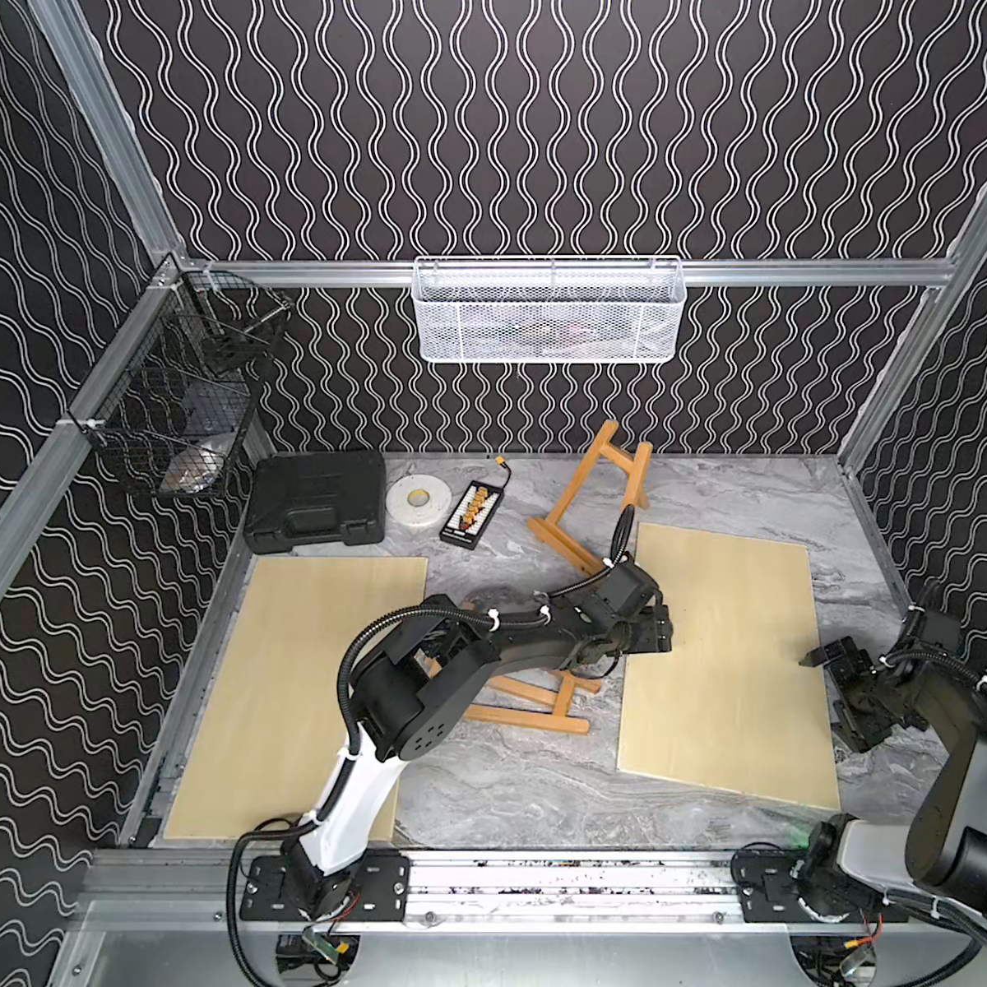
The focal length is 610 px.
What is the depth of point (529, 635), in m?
0.626
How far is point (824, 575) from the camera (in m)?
1.053
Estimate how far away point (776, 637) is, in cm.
97.5
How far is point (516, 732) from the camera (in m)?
0.889
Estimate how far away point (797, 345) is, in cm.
107.8
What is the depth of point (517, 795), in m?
0.838
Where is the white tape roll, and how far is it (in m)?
(418, 502), 1.152 m
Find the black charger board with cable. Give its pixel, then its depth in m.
(465, 526), 1.100 m
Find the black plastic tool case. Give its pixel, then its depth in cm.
(298, 501), 108.2 cm
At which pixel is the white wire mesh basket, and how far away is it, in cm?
(567, 303), 61.1 cm
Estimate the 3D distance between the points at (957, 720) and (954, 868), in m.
0.152
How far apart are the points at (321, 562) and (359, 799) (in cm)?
55.8
